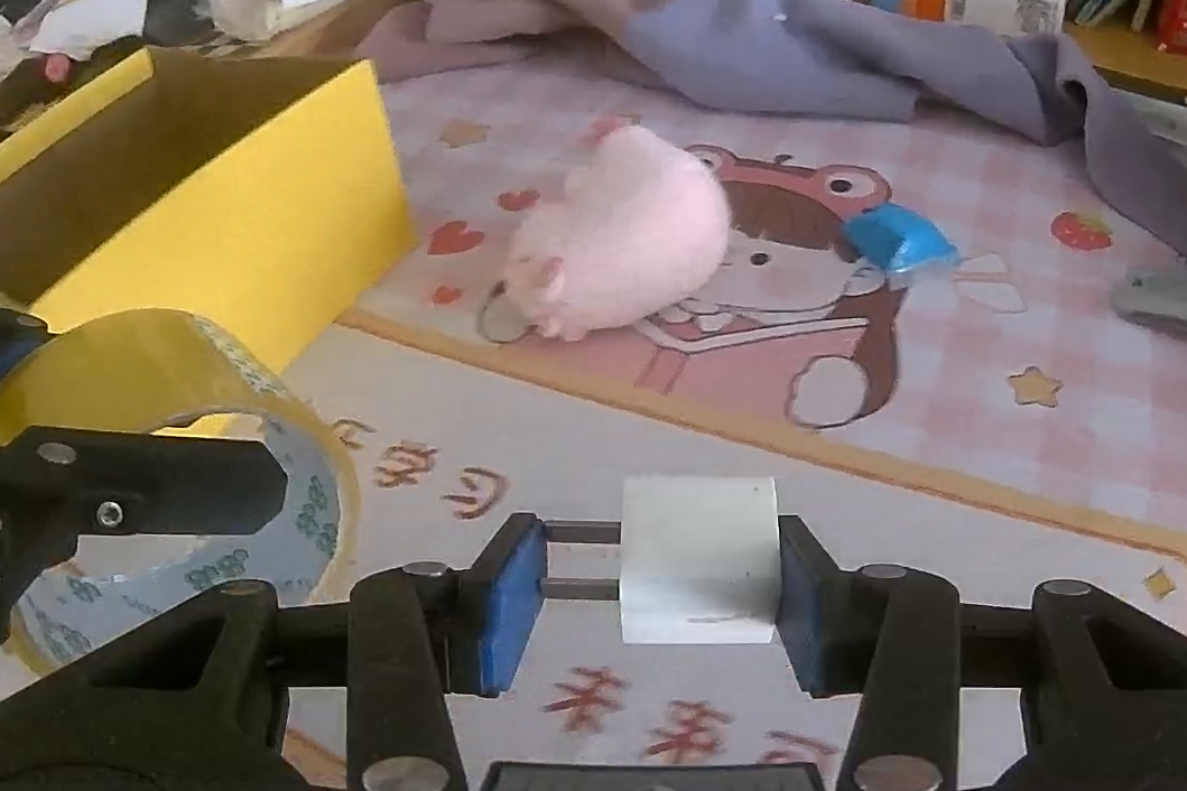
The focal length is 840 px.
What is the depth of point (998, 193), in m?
0.468
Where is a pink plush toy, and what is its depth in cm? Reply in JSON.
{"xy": [637, 230], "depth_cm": 35.9}
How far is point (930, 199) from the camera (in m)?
0.467
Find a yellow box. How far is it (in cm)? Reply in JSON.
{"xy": [239, 194], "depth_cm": 34.6}
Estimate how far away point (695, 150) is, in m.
0.525
